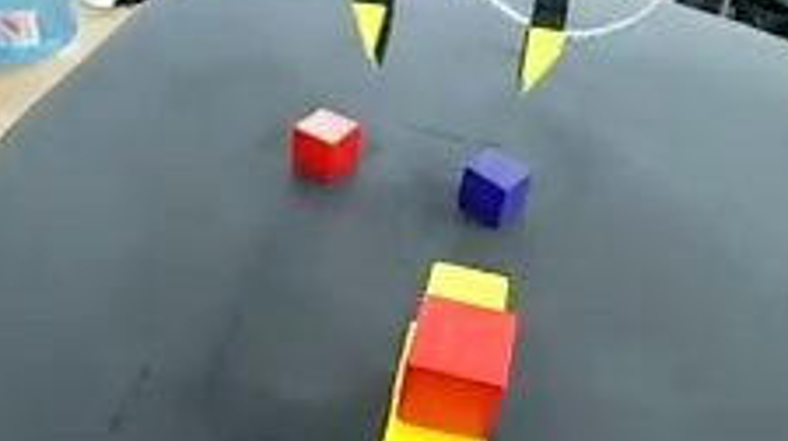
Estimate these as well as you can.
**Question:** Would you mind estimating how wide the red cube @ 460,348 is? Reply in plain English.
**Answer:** The real width of the red cube @ 460,348 is roughly 3.0 cm.

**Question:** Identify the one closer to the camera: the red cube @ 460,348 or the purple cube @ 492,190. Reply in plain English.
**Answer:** Comparing the red cube @ 460,348 with the purple cube @ 492,190, the nearer to the camera is the red cube.

